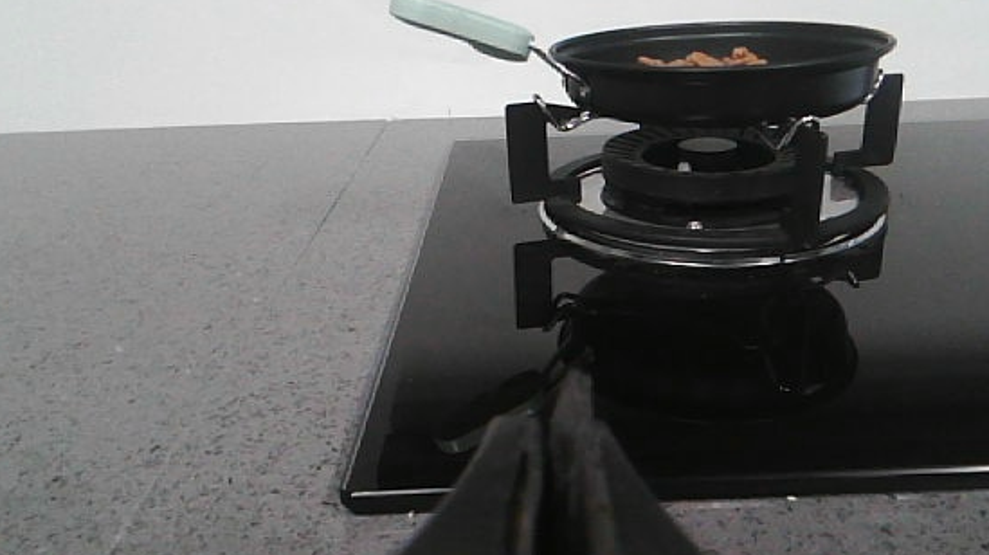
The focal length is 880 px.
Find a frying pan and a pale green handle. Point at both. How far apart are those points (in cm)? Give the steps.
Frying pan: pixel (818, 72), depth: about 36.4 cm
Pale green handle: pixel (494, 36), depth: about 38.5 cm
Offset in the image plane: about 13.6 cm
Depth offset = 38.5 - 36.4 = 2.1 cm
Straight-line distance = sqrt(offset in the image plane^2 + depth offset^2) = sqrt(13.6^2 + 2.1^2) = 13.8 cm
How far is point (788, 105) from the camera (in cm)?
36.8
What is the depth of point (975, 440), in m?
0.266
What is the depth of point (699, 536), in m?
0.234
